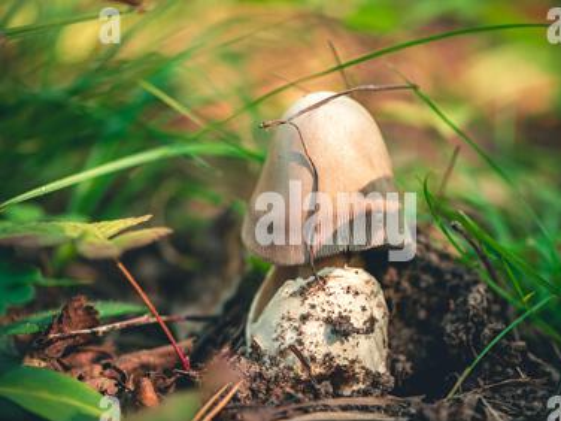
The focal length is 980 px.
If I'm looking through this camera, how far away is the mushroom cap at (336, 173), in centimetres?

About 29.5cm

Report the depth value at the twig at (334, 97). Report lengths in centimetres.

About 30.1cm

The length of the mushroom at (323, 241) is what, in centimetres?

About 8.6cm

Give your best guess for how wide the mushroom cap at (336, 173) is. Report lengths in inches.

About 2.1in

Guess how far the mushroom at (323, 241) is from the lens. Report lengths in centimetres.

About 29.2cm

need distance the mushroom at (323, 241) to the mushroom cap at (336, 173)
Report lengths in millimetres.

About 21mm

